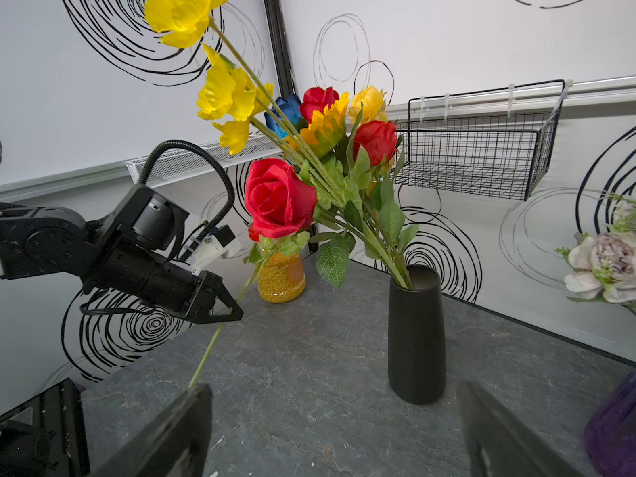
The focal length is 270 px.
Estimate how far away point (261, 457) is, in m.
0.417
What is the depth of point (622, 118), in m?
0.405
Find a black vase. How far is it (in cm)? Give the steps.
Position in the image: (417, 327)
Endpoints: (417, 265), (417, 404)
Size in pixels = 404 − 265 = 139 px
Real size ≈ 21.4 cm
Distance from the camera = focal length × real size / size in pixels = 270 × 21.4 / 139 = 41.6 cm
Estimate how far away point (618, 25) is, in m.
0.371
